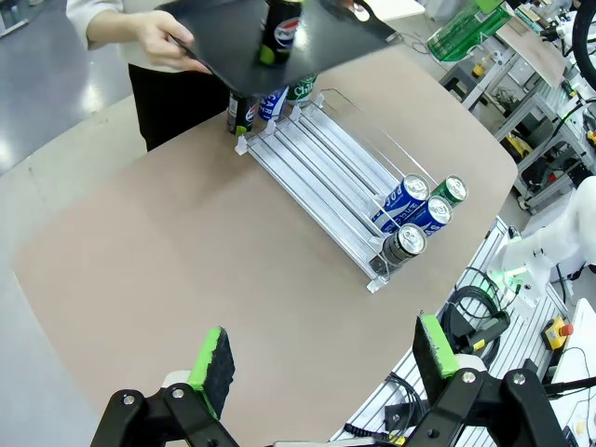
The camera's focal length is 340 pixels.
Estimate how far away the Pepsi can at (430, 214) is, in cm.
56.7
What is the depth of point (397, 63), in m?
0.925
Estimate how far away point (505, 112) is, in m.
2.611
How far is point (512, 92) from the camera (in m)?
2.826
